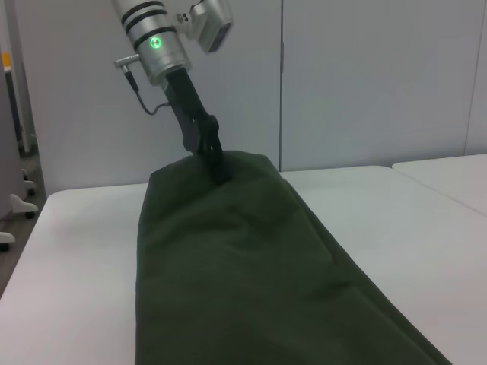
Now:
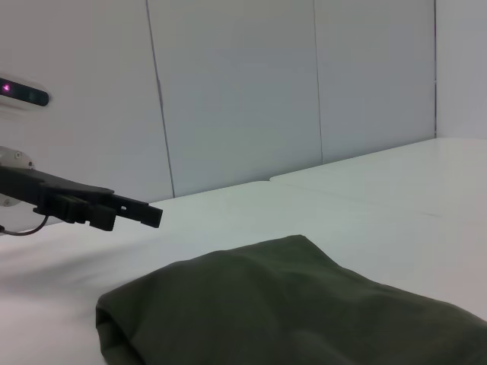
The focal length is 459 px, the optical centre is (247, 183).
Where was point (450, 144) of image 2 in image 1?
out of view
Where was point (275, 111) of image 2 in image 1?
[414, 87]
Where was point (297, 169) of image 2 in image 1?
[430, 158]
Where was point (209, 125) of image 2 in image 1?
[332, 97]
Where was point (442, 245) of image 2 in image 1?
out of view
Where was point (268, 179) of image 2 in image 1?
[390, 166]
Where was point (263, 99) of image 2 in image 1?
[402, 72]
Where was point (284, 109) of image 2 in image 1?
[426, 86]
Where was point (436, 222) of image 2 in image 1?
out of view
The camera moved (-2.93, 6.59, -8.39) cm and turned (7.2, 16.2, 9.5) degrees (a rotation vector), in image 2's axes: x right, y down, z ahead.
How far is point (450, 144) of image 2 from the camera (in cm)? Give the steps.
Match in image 1: out of view, so can't triangulate
Depth by eye ≈ 117.6 cm
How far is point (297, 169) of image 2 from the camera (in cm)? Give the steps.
Match in image 1: (430, 158)
Lens distortion: small
With the camera's turn undone = (430, 158) rotated by (-7.2, -16.2, -9.5) degrees = (290, 198)
Parallax in y = 198 − 169 = 29 px
Pixels from centre = 198 − 183 = 15 px
Depth = (focal length × move down − pixels from centre × move ahead) ÷ parallax = (459 × 6.59 − 15 × (-8.39)) ÷ 29 = (3024.81 − (-125.85)) ÷ 29 = 3150.66 ÷ 29 = 108.6 cm
